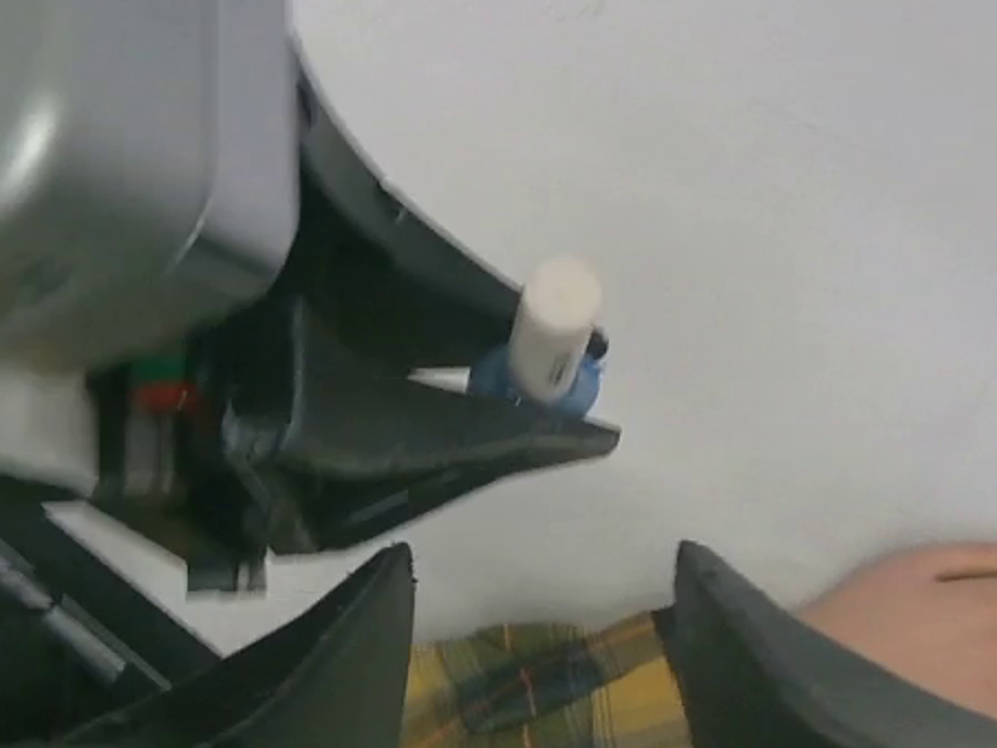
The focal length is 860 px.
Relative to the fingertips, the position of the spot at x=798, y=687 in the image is lower.
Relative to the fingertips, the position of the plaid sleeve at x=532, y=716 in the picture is lower.
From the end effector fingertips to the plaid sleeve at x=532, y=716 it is 28.3 cm.
